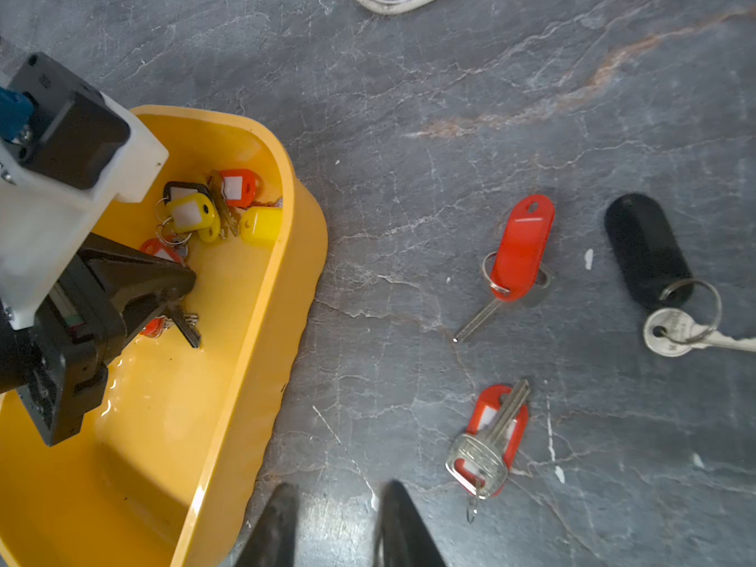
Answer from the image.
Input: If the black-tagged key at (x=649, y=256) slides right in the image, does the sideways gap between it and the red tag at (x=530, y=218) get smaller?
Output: No
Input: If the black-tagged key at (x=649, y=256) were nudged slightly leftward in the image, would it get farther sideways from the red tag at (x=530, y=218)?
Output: No
